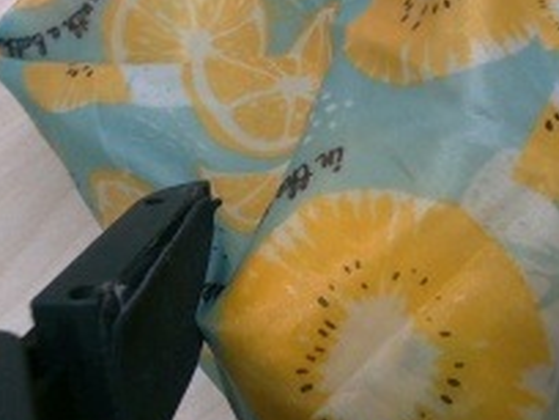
Length of the straight line joining the point at (406, 270) and the point at (171, 341)? The actual distance between the point at (406, 270) and the point at (171, 341) is close to 3.4 cm.
Would the point at (12, 210) be farther from the viewpoint than the point at (458, 259)? Yes.
I'd like the distance from the camera to the point at (171, 341). In camera coordinates, the point at (171, 341) has a depth of 8.7 cm.
How far away does the point at (130, 374) sit from the point where this was shot? The distance between the lens and the point at (130, 374) is 7.5 cm.
What is the distance between the point at (458, 259) and the point at (513, 218), measured point to point? The distance from the point at (458, 259) to the point at (513, 218) is 1.0 cm.
Camera-to-point at (132, 407) range? The estimated depth of the point at (132, 407) from the camera is 7.6 cm.
From this vantage point, how far off is the point at (406, 270)? The distance between the lens and the point at (406, 270) is 8.4 cm.
Please report the distance between the lens and the point at (513, 218). Looking through the camera, the point at (513, 218) is about 8.3 cm away.
